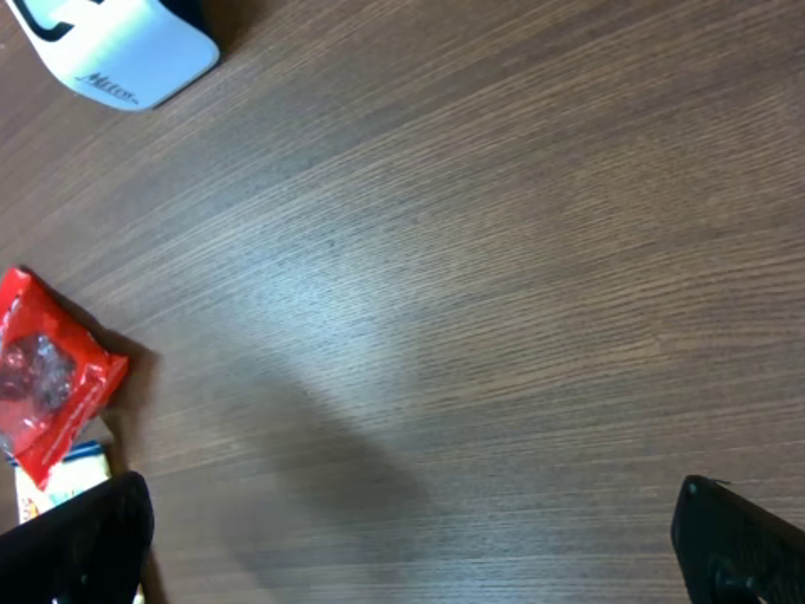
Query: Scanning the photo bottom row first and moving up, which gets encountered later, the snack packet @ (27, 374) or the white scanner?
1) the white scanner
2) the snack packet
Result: 1) the white scanner
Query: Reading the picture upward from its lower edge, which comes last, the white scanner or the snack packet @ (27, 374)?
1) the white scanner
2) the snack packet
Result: 1) the white scanner
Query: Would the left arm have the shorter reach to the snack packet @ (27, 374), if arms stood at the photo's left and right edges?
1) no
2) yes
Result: 2) yes
